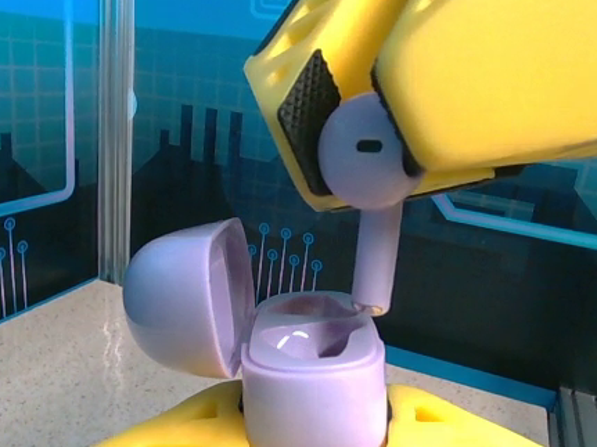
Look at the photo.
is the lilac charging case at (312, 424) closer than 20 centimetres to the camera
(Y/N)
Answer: Y
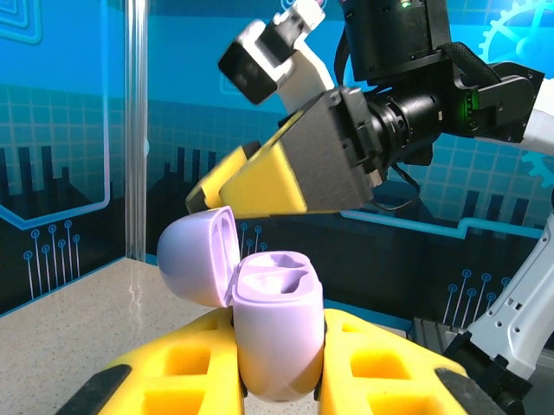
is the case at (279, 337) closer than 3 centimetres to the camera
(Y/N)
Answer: N
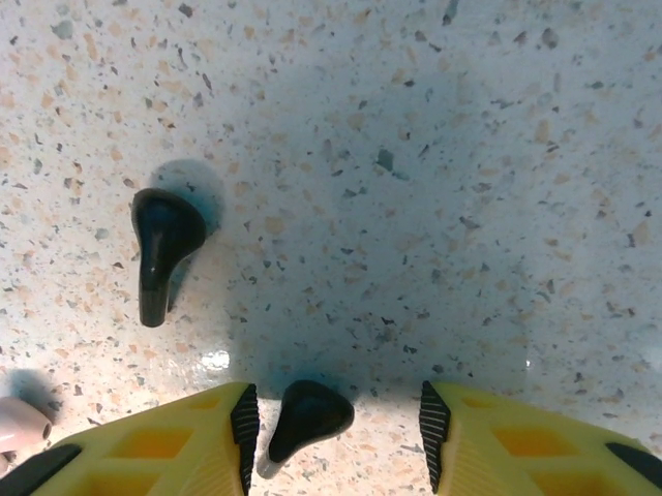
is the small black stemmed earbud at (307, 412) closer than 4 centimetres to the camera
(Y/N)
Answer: N
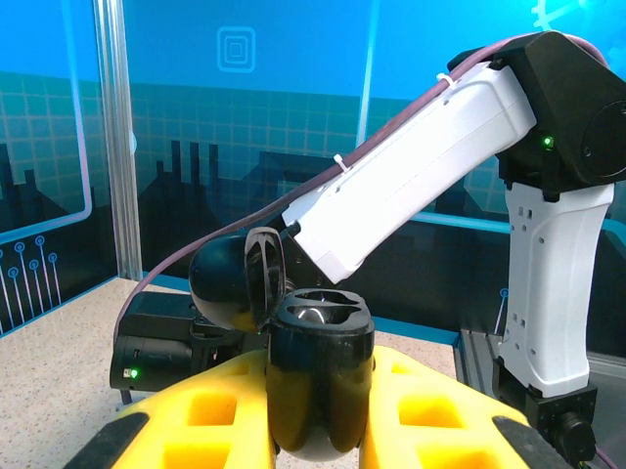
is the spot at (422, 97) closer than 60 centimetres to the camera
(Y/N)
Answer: Y
